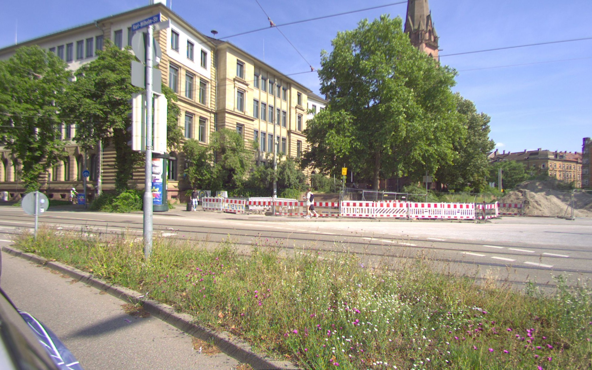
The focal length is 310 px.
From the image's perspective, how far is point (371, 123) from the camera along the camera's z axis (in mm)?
33002

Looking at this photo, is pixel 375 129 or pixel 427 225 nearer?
pixel 427 225

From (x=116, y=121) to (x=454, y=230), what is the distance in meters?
20.8

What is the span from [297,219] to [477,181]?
61.9m

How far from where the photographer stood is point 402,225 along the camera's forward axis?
16.1 m

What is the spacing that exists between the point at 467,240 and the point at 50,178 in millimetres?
37067

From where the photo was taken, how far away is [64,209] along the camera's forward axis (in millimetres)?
25675

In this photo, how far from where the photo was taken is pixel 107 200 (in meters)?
24.1

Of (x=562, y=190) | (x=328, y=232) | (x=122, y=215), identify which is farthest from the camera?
(x=562, y=190)

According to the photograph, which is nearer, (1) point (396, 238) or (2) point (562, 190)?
(1) point (396, 238)

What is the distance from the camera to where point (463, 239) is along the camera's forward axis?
10081 mm

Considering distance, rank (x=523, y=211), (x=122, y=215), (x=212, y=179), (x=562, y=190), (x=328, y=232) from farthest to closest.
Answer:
(x=562, y=190) → (x=212, y=179) → (x=523, y=211) → (x=122, y=215) → (x=328, y=232)

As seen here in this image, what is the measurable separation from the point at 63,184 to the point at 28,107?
37.3ft

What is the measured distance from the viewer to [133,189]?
2622cm

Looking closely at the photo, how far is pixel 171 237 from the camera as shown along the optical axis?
10323 millimetres

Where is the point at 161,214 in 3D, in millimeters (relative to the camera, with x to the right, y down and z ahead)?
(-9210, 2105, 21785)

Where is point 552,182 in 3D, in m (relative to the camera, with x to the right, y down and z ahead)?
(29.52, -0.16, 34.80)

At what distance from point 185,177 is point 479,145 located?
1399 inches

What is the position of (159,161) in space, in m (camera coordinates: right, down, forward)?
(-9.98, -1.64, 23.25)

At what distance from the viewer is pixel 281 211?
81.3 ft

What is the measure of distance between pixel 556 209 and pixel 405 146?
14.9 meters

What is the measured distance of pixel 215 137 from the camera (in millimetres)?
31224

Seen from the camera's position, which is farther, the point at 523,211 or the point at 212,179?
the point at 212,179
